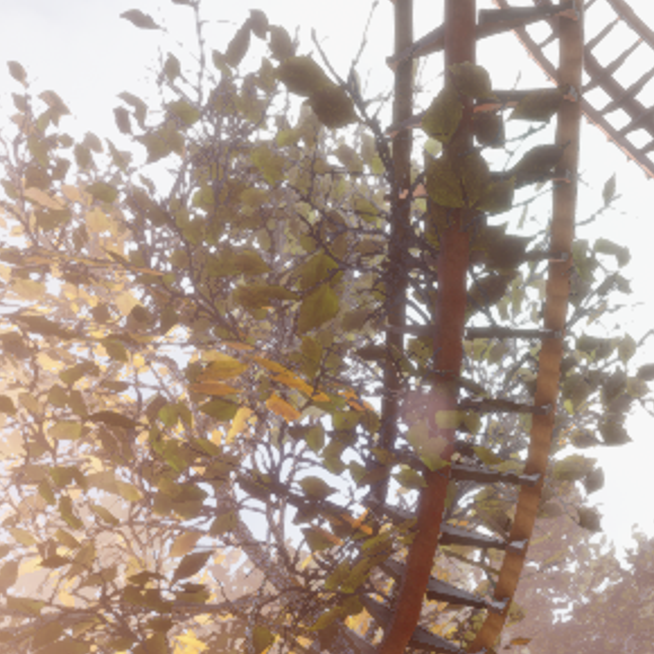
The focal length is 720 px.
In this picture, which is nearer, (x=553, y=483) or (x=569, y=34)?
(x=569, y=34)

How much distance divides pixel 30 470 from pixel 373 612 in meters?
5.93

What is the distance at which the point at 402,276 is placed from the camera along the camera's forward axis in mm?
9488

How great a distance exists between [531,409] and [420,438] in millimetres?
1519

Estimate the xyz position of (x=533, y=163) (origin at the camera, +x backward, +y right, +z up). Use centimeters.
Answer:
(-861, 216, 165)

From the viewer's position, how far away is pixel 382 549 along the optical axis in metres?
10.0

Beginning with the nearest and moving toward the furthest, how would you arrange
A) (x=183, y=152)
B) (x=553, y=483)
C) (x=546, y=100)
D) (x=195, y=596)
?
1. (x=546, y=100)
2. (x=195, y=596)
3. (x=183, y=152)
4. (x=553, y=483)

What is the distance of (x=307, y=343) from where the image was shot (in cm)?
808

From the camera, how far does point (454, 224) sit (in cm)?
914

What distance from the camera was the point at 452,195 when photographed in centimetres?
881

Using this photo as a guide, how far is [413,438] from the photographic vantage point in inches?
348

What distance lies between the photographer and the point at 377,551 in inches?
396

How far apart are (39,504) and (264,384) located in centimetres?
400

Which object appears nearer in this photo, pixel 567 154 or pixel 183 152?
pixel 567 154

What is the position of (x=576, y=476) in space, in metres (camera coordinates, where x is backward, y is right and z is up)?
(-11.75, 3.90, -2.48)

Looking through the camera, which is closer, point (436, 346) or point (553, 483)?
point (436, 346)

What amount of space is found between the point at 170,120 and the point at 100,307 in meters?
4.29

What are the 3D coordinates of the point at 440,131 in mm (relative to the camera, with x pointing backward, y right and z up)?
(-8262, 1120, 1927)

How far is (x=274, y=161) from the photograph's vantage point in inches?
413

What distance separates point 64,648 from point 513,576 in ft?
20.2

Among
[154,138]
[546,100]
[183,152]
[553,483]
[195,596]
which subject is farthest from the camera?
[553,483]

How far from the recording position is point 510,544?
9497mm

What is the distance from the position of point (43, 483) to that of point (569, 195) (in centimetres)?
698
